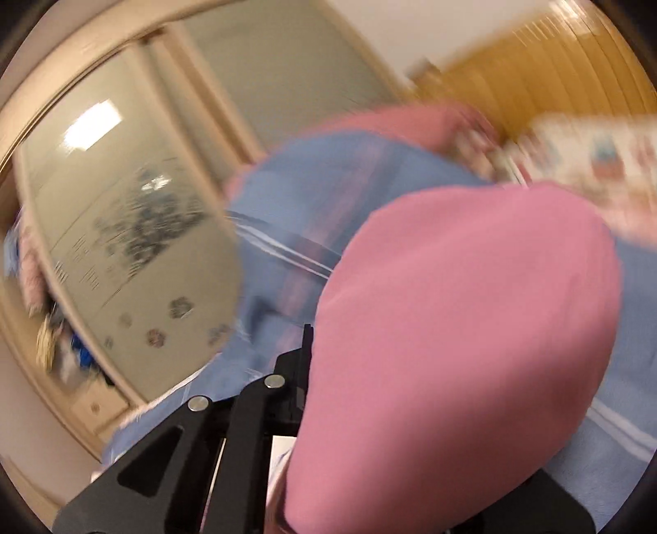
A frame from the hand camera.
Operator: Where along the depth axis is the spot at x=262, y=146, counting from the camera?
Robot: Somewhere near 0.837 m.
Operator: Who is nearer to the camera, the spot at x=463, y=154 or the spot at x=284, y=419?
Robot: The spot at x=284, y=419 is in front.
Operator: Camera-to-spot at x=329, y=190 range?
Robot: Looks like 0.344 m.
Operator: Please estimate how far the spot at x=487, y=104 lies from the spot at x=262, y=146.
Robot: They're about 0.910 m apart.
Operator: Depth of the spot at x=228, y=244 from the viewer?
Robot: Its depth is about 0.833 m.
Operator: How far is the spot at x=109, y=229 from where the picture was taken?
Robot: Maybe 0.658 m.
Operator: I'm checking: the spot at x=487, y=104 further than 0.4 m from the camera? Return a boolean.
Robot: True
